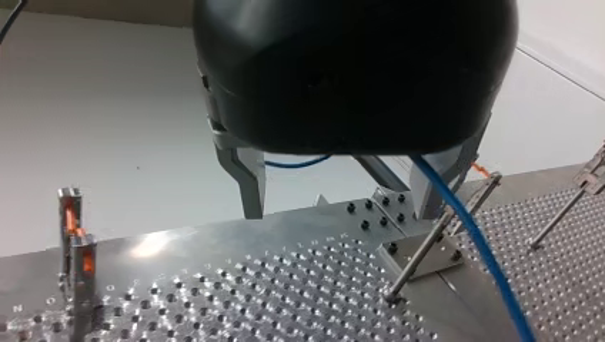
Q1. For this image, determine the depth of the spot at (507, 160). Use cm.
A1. Estimated at 157.6 cm.

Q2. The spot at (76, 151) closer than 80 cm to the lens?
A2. No

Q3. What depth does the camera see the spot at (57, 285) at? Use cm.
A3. Close to 32.2 cm.

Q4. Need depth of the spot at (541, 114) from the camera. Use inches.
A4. I'd say 56.7 in.

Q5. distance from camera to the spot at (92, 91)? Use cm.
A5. 173.4 cm or so.

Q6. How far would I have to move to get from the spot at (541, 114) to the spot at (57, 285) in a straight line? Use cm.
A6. Somewhere around 150.4 cm.

